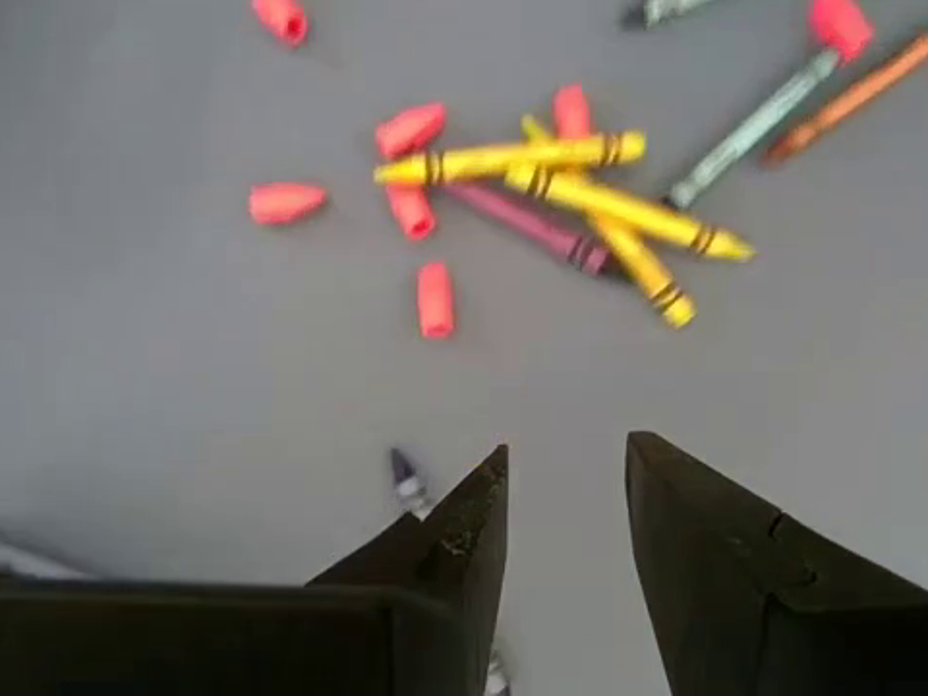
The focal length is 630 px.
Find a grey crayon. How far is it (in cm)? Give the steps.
Location: (801, 86)
Edges: (670, 206), (835, 51)
Size in pixels = sqrt((835 - 670)**2 + (206 - 51)**2) = 226 px
Physical size ~ 8.2 cm
Distance from the camera = focal length * physical size / size in pixels = 630 * 8.2 / 226 = 22.9 cm
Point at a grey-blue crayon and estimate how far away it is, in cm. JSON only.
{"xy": [408, 484], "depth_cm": 22.1}
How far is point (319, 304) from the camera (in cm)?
22.5
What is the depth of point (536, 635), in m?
0.220
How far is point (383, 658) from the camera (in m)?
0.037
